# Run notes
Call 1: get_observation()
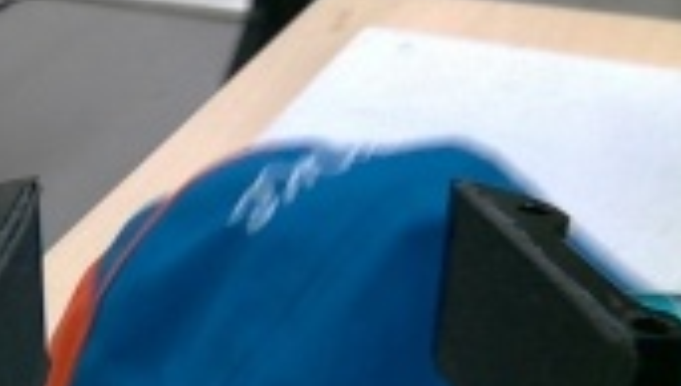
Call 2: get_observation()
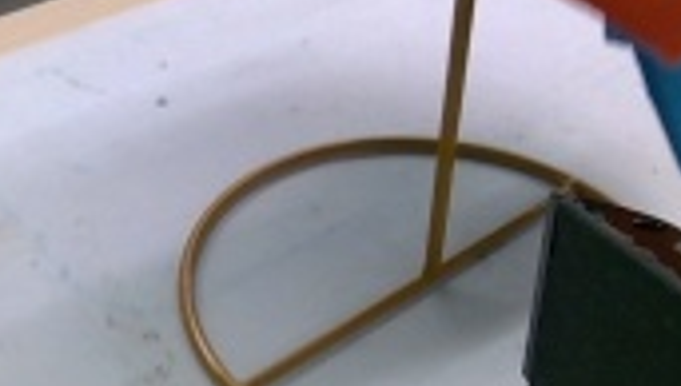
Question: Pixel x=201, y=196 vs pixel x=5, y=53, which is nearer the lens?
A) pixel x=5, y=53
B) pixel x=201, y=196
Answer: B)

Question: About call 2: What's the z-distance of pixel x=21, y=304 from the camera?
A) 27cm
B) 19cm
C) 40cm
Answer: A)

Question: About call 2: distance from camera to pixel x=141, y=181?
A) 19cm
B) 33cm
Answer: B)

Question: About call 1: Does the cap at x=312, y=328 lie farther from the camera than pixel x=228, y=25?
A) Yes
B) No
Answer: B)

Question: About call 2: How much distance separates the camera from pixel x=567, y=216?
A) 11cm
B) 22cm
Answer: A)

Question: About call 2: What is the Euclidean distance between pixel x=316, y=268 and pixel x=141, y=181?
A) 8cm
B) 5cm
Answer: A)

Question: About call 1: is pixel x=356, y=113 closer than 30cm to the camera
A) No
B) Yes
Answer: A)

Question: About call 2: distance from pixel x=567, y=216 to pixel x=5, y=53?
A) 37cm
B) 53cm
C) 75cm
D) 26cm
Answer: A)

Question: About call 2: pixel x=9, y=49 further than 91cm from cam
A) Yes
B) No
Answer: B)

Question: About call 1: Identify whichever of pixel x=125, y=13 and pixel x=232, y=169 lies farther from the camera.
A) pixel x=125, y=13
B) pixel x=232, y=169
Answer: A)

